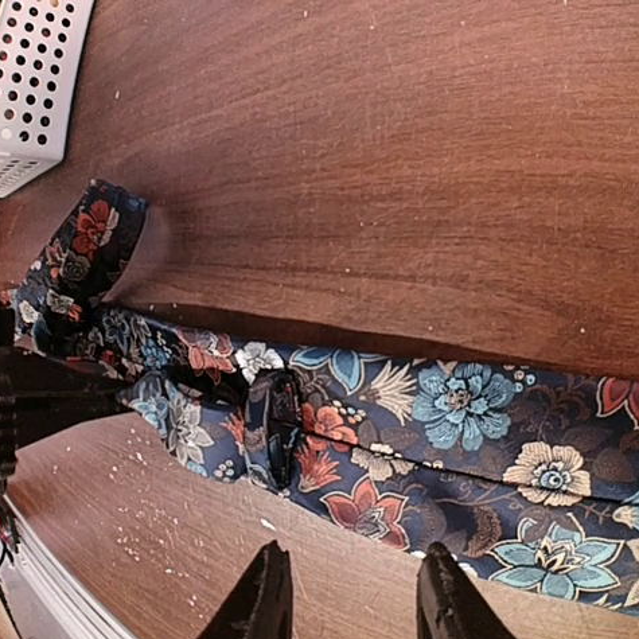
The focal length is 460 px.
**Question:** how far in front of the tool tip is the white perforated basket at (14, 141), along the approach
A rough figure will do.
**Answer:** 220 mm from the fingertips.

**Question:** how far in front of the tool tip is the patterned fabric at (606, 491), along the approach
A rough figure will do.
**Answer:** 15 mm from the fingertips.

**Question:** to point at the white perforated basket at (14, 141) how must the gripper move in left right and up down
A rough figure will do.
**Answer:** Shift it 243 mm to the left and 104 mm up.

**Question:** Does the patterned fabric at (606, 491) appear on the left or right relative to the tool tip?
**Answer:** That's right.

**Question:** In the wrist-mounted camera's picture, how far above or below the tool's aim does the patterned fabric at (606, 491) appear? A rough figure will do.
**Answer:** About 2 mm up.

